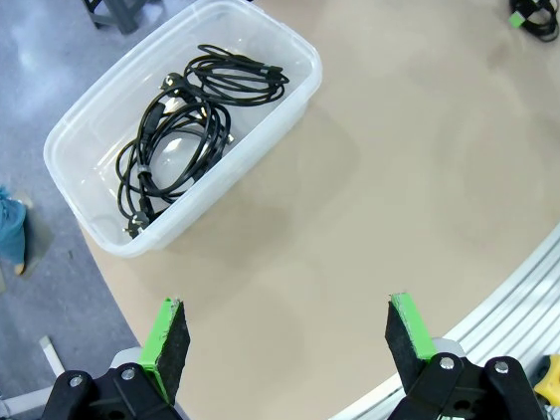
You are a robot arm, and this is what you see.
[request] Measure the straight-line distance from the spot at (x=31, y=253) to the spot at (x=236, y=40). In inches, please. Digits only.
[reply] 59.7
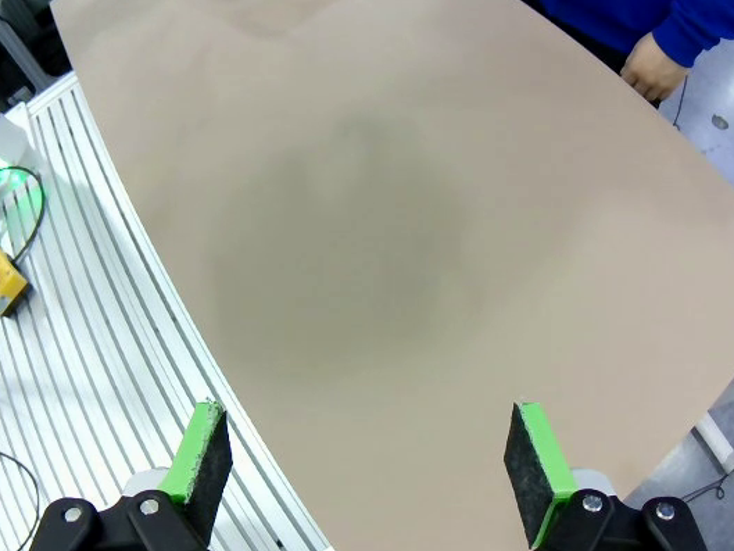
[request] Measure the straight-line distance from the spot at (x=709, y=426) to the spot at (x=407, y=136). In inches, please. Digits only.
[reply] 50.4
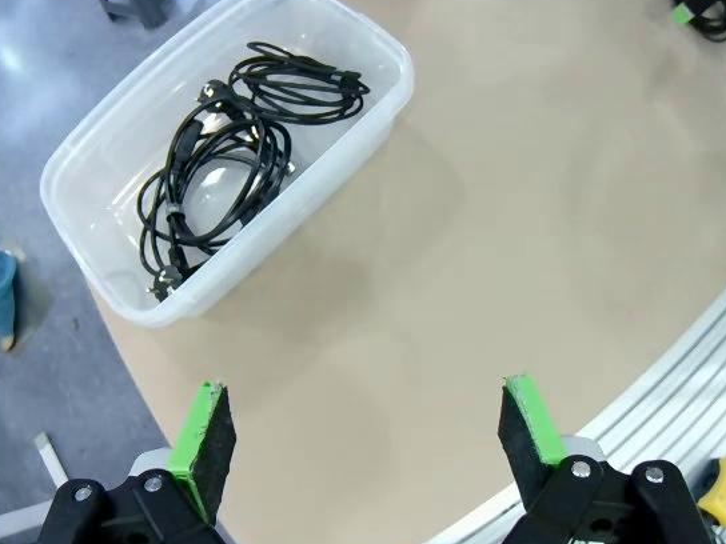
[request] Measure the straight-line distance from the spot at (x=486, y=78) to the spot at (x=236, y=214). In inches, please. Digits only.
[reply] 12.5
